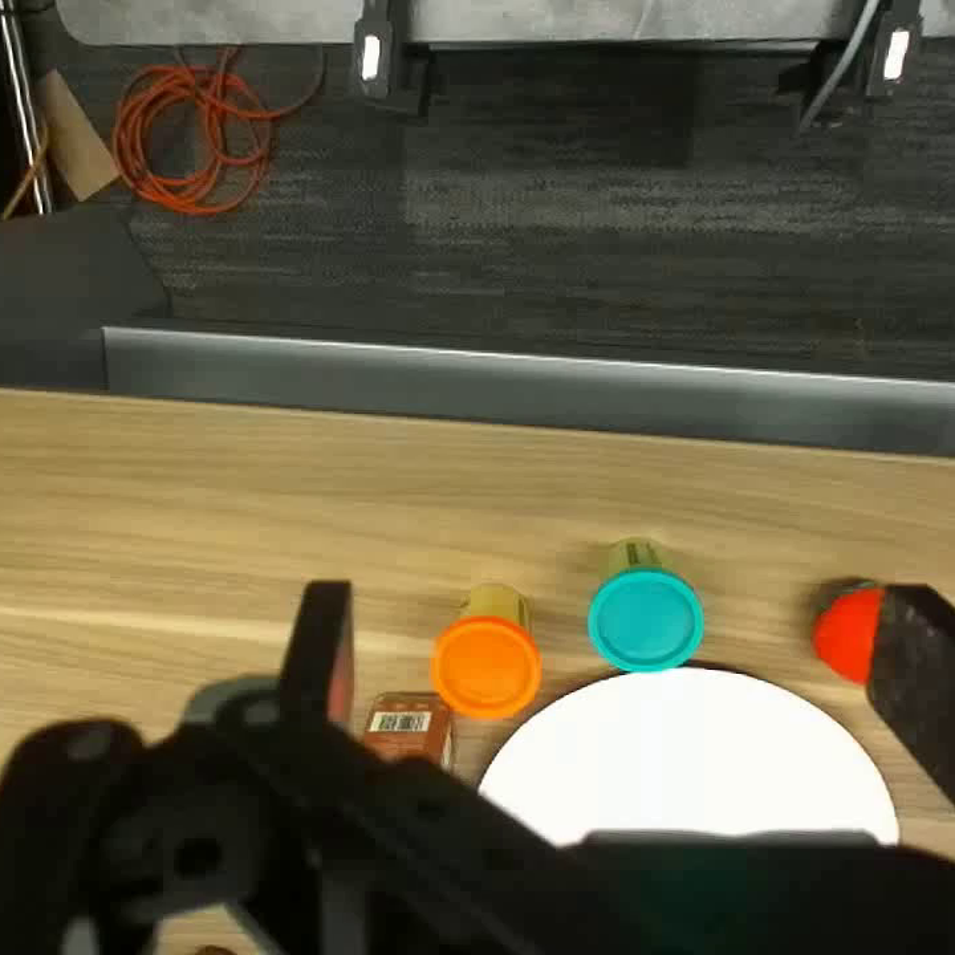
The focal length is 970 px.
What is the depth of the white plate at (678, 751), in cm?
48.2
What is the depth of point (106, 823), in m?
0.096
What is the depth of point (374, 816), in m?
0.090
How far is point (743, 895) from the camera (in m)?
0.089
